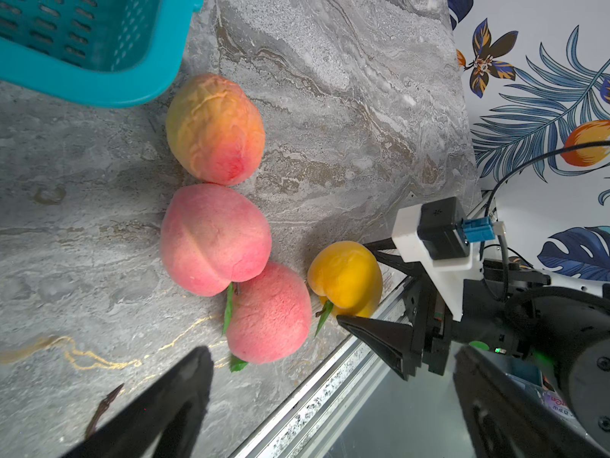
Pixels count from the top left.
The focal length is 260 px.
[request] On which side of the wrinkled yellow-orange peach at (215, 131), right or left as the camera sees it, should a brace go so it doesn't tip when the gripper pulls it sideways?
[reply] Right
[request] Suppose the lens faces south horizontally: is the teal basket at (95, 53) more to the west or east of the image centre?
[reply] East
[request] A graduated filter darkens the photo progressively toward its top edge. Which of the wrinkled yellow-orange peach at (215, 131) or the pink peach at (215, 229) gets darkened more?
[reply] The wrinkled yellow-orange peach
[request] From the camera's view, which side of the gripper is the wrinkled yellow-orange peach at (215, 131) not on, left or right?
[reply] Right
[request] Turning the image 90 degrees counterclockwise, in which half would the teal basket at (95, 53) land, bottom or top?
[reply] Bottom
